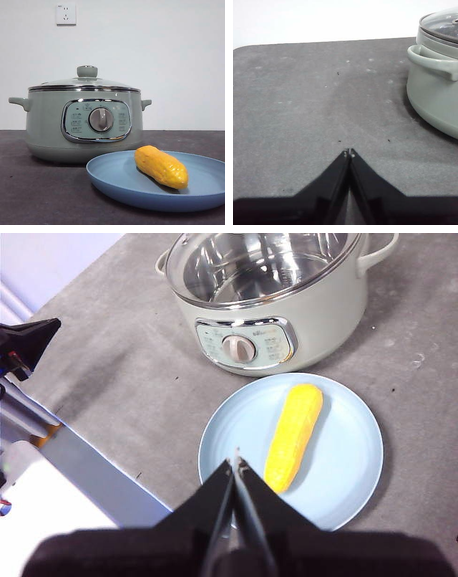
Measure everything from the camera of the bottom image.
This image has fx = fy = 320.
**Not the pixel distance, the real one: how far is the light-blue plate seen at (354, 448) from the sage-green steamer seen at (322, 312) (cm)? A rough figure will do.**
Approx. 15cm

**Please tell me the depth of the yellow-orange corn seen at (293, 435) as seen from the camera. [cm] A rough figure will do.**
Approx. 34cm

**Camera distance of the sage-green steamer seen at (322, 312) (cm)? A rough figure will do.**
Approx. 35cm

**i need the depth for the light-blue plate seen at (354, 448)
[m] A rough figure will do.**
Approx. 0.35m

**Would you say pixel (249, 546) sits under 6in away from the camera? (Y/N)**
Y

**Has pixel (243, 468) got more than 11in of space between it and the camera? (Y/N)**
N

